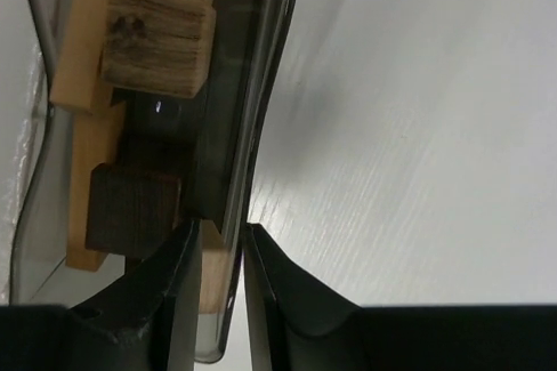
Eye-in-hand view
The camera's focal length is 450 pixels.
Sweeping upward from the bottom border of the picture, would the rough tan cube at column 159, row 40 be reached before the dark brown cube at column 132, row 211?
no

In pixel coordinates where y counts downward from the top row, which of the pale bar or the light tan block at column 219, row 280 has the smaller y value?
the pale bar

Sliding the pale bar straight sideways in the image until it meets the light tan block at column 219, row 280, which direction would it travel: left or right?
right

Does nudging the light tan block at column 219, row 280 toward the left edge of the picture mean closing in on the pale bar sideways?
yes

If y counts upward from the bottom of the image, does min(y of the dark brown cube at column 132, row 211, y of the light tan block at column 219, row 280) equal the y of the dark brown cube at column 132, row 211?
no

